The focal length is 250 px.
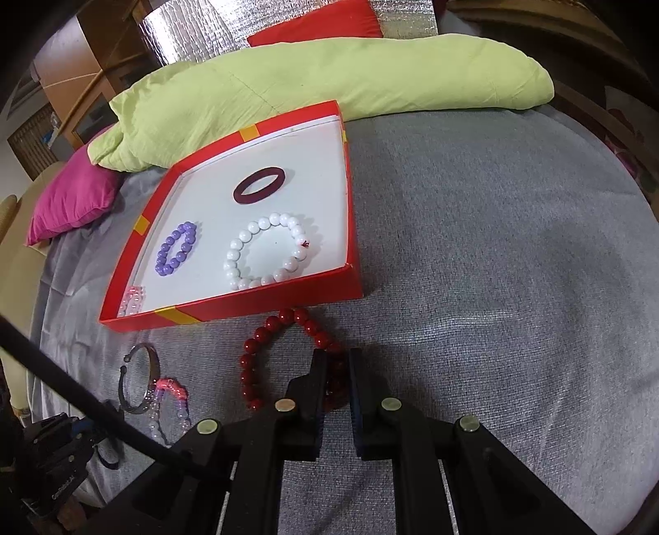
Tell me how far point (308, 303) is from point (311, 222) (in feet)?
0.219

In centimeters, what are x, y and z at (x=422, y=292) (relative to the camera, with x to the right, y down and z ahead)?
(4.9, 0.2, 13.5)

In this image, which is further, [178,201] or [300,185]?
[178,201]

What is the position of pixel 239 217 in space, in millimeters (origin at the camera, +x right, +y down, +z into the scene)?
(-84, -64, 208)

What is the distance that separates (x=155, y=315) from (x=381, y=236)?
0.172m

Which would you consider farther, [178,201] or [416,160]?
[178,201]

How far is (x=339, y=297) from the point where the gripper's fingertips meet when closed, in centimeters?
3.4

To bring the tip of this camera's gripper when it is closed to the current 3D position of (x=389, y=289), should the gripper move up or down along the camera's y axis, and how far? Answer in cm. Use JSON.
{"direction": "up", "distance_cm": 3.7}

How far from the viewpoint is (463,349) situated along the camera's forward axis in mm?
113

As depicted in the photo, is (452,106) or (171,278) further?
(452,106)

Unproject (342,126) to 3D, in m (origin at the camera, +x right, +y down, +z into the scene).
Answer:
(0.008, -0.151, 0.198)

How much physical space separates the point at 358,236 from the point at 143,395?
0.686ft

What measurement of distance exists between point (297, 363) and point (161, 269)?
0.173 m

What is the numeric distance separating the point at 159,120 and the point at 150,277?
0.283 metres

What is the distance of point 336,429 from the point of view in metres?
0.110

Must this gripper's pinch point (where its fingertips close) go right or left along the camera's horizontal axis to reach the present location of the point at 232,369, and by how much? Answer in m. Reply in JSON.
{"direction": "left", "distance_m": 0.063}

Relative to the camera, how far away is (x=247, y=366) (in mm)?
134

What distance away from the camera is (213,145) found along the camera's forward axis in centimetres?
29.0

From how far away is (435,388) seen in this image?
108 millimetres

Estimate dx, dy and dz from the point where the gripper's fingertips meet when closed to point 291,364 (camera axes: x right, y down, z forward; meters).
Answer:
(-0.024, 0.004, 0.004)

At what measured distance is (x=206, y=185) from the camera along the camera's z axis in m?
0.271

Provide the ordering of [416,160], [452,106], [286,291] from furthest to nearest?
[452,106] > [416,160] > [286,291]

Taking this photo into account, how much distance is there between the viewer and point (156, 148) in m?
0.298

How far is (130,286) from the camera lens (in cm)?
22.1

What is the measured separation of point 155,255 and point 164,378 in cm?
15.4

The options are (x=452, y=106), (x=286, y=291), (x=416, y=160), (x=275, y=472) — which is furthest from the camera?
(x=452, y=106)

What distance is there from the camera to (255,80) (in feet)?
0.810
